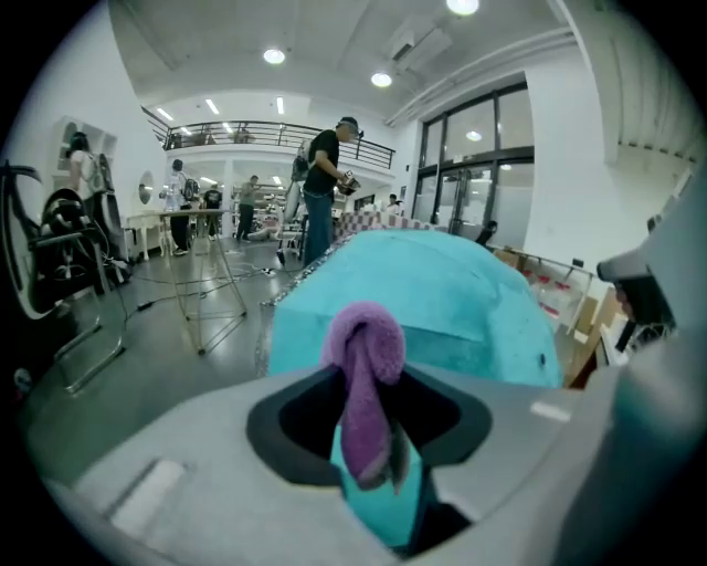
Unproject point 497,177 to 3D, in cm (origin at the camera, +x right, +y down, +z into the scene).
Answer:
(289.2, -217.9, 264.3)

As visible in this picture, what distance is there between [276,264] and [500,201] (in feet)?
14.388

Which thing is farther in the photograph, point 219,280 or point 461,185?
point 461,185

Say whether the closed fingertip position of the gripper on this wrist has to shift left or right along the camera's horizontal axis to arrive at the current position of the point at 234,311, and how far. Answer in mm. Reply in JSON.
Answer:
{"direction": "left", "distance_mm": 969}

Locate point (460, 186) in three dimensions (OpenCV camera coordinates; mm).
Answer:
(2439, -2323, 3502)

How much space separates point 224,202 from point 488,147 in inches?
283.94

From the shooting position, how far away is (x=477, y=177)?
3.071 meters

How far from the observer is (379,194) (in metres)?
6.532

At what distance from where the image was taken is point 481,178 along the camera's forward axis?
117.82 inches

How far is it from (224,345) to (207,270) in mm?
1593

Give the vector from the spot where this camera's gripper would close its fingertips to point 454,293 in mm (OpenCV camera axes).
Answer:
(145, -30, 145)

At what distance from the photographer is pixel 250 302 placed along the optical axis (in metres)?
1.209

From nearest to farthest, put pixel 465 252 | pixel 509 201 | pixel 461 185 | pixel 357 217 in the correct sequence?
1. pixel 465 252
2. pixel 357 217
3. pixel 509 201
4. pixel 461 185

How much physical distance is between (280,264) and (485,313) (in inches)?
98.20

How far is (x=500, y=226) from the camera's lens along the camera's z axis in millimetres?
2774

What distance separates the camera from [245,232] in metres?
3.908

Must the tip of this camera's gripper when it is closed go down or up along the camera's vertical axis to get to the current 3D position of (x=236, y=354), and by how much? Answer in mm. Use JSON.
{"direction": "down", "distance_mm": 353}

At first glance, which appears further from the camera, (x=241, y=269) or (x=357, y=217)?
(x=241, y=269)

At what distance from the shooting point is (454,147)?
11.455ft

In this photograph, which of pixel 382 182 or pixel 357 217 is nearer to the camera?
pixel 357 217

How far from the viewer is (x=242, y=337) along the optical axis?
2.797 feet

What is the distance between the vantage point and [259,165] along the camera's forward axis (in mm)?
4237

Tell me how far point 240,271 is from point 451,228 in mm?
4487

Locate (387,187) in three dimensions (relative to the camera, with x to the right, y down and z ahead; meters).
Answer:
(0.966, -3.574, 5.976)

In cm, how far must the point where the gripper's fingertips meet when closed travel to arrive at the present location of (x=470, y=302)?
22.0

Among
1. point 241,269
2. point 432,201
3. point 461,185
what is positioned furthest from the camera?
point 432,201

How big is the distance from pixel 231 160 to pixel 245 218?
209.0cm
